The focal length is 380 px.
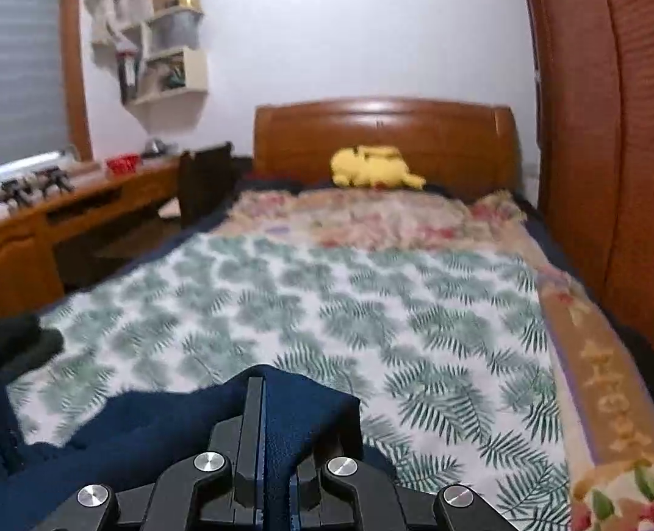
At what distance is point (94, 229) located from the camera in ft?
5.005

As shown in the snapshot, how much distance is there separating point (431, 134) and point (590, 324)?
144.5 cm

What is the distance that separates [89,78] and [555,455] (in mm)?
2555

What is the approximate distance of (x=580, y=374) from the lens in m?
0.513

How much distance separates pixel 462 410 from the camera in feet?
1.709

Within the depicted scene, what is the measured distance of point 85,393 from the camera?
1.790ft

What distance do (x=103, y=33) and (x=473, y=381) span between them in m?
2.368

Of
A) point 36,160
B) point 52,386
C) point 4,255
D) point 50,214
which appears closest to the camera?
point 52,386

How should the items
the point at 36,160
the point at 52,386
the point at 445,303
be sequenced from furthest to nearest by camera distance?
the point at 36,160, the point at 445,303, the point at 52,386

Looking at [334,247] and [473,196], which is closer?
[334,247]

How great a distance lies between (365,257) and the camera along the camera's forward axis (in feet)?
3.756

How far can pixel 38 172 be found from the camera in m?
1.450

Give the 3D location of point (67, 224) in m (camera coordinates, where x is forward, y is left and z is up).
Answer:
(1.332, 1.101, 0.198)

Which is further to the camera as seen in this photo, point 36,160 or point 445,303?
point 36,160

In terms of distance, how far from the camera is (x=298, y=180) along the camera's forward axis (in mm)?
2018

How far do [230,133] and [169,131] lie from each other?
18.37 inches

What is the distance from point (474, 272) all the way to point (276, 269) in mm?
551

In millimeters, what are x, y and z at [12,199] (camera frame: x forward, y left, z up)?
(1161, 1304, 314)

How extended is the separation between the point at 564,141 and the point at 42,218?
2127 mm

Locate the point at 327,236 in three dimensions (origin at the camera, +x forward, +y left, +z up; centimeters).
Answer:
(136.2, -0.4, 10.6)

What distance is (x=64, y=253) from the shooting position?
1.348 metres

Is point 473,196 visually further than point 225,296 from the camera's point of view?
Yes

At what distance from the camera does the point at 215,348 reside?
2.294ft
